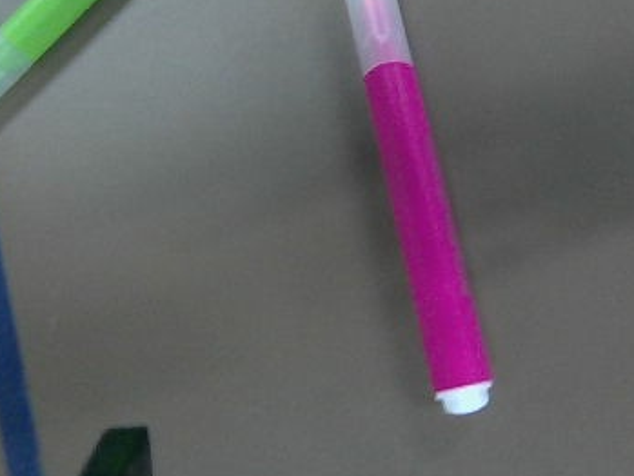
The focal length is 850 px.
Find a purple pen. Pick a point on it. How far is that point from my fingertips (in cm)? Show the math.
Where the fingertips would meet: at (401, 444), depth ≈ 16.0 cm
Purple pen: at (451, 331), depth ≈ 22.5 cm
Ahead = object depth - fingertip depth = 22.5 - 16.0 = 6.5 cm
Right of the fingertips ≈ 1.8 cm
Down from the fingertips ≈ -0.7 cm
Straight-line distance = √(ahead² + right² + down²) = √(6.5² + 1.8² + (-0.7)²) = 6.8 cm
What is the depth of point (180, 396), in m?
0.236
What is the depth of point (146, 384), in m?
0.238
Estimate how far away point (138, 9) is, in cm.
27.1
